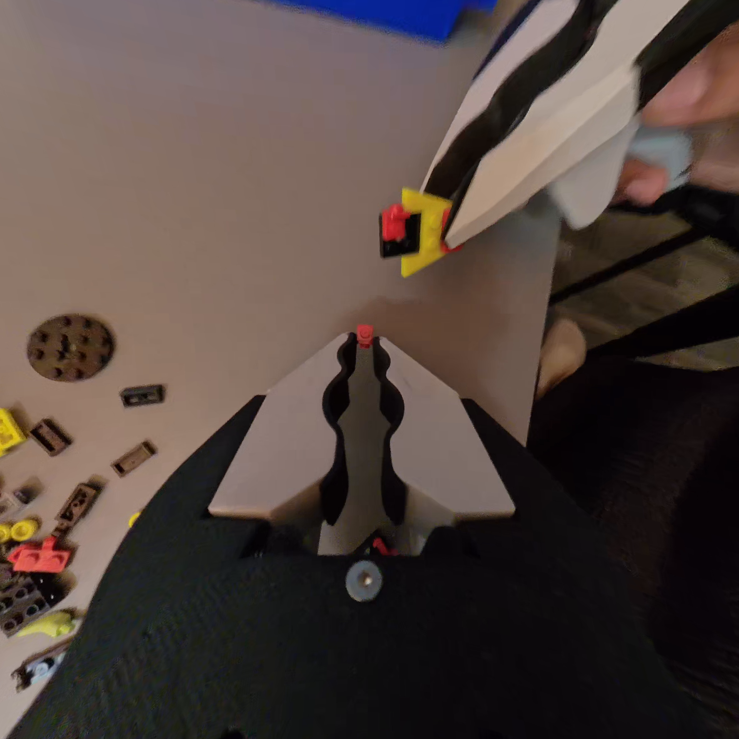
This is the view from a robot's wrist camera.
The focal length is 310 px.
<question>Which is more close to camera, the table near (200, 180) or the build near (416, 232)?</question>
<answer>build</answer>
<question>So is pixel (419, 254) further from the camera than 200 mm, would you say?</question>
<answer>Nope</answer>
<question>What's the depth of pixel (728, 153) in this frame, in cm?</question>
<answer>14.9</answer>
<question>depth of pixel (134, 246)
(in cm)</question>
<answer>15.8</answer>
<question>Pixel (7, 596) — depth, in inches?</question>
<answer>4.9</answer>
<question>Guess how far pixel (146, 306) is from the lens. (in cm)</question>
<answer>15.6</answer>
